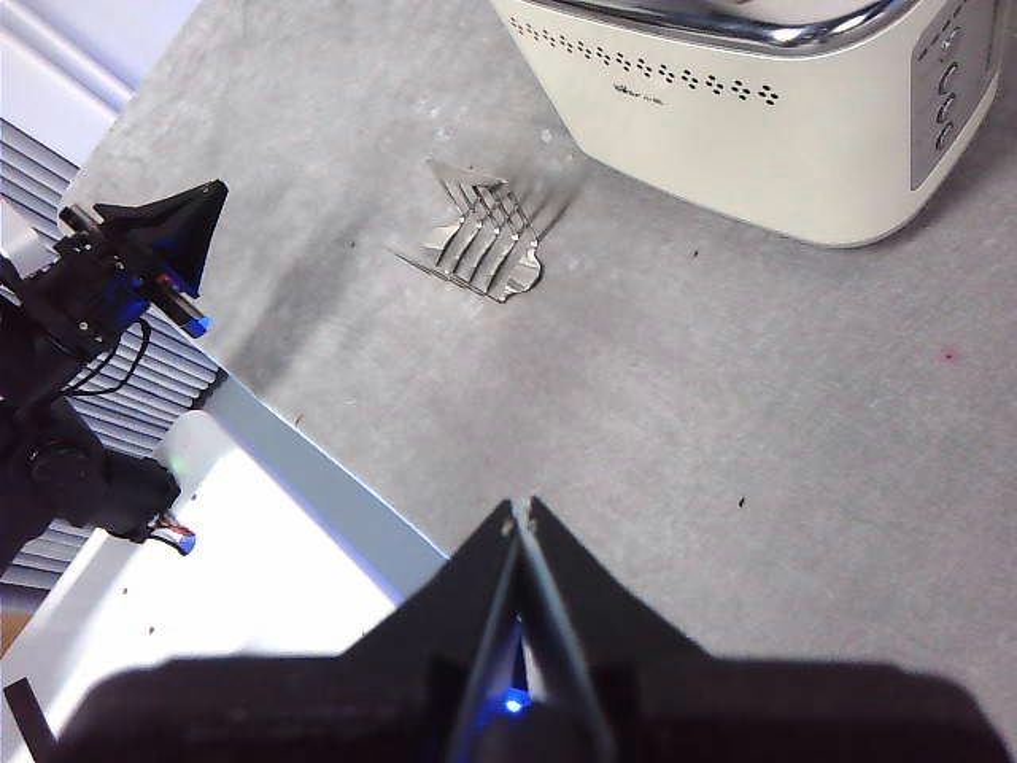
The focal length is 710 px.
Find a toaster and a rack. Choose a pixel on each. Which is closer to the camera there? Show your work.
Toaster: at (779, 96), depth ≈ 30.7 cm
Rack: at (485, 237), depth ≈ 54.5 cm
Comparison: 30.7 < 54.5
Closer: toaster
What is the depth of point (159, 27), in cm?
131.0
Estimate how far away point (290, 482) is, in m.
0.555
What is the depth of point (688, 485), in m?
0.414
